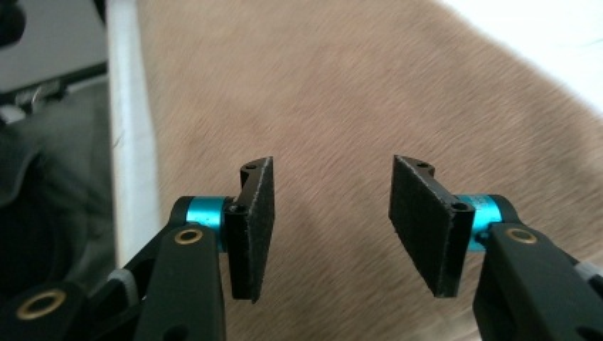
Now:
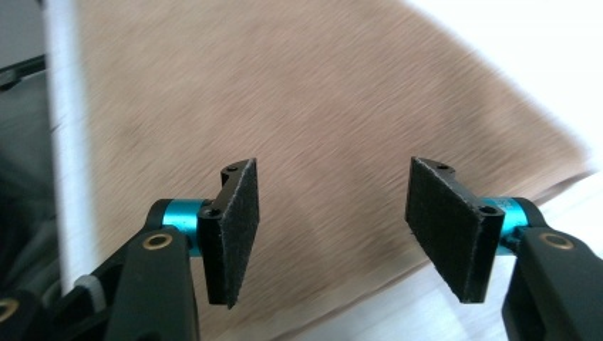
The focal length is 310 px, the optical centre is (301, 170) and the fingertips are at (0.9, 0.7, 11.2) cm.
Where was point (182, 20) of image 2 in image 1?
[247, 38]
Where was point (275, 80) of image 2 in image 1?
[345, 101]
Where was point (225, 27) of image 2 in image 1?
[291, 46]
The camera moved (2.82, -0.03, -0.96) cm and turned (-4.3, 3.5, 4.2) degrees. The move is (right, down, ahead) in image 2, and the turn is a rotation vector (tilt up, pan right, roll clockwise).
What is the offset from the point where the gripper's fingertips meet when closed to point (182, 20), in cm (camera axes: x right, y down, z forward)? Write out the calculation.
In image 1: (247, 38)
Lens distortion: small
With the camera's turn undone = (247, 38) rotated by (4.3, -3.5, -4.2) degrees = (214, 13)
Parallax in x = 214 - 182 = 32 px
Pixels from centre = 214 - 301 = -87 px
Depth = (focal length * move right - pixels from centre * move ahead) / parallax = (310 * 2.82 - (-87) * (-0.96)) / 32 = (874.2 - 83.52) / 32 = 790.68 / 32 = 24.7 cm
Right of the camera = (x - centre x) * depth / focal length = (182 - 301) * 24.7 / 310 = -9.5 cm
Down from the camera = (y - centre y) * depth / focal length = (20 - 170) * 24.7 / 310 = -12.0 cm
From the fingertips = (right, down, depth) - fingertips = (-9.5, -12.0, 24.7) - (0.9, 0.7, 11.2) = (-10.4, -12.7, 13.5) cm
If I closed now, would that point be between the fingertips? no
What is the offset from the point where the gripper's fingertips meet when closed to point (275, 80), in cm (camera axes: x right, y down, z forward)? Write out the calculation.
In image 1: (345, 101)
Lens distortion: small
With the camera's turn undone = (345, 101) rotated by (4.3, -3.5, -4.2) degrees = (320, 74)
Parallax in x = 320 - 275 = 45 px
Pixels from centre = 320 - 301 = 19 px
Depth = (focal length * move right - pixels from centre * move ahead) / parallax = (310 * 2.82 - 19 * (-0.96)) / 45 = (874.2 - (-18.24)) / 45 = 892.44 / 45 = 19.8 cm
Right of the camera = (x - centre x) * depth / focal length = (275 - 301) * 19.8 / 310 = -1.7 cm
Down from the camera = (y - centre y) * depth / focal length = (80 - 170) * 19.8 / 310 = -5.7 cm
From the fingertips = (right, down, depth) - fingertips = (-1.7, -5.7, 19.8) - (0.9, 0.7, 11.2) = (-2.6, -6.4, 8.6) cm
If I closed now, would that point be between the fingertips? no
